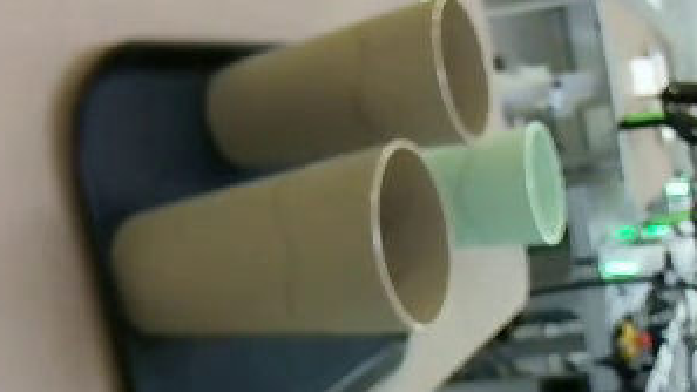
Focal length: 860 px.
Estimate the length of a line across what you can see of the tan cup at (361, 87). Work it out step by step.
Real span ≈ 17.2 cm
Edge pixels: (207, 118), (486, 63)
Span in pixels = sqrt((486 - 207)^2 + (118 - 63)^2) = 284 px
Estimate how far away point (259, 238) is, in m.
0.370
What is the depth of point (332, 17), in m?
0.671
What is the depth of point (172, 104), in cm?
47.7
